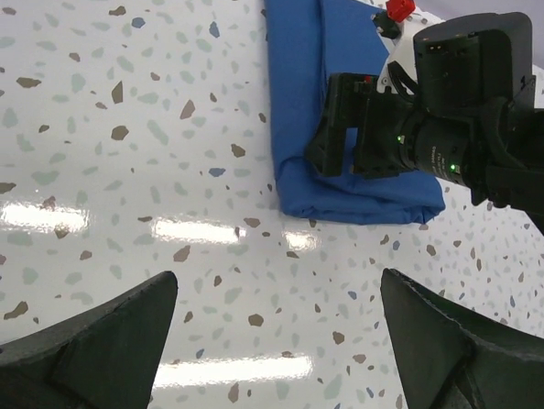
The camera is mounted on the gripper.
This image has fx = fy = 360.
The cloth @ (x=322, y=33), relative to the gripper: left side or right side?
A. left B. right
B. right
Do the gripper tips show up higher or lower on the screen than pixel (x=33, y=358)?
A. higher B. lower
A. higher
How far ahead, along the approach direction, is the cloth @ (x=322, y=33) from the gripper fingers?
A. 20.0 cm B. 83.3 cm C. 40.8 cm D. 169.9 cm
C. 40.8 cm
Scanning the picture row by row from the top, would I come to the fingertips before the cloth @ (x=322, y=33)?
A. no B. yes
A. no
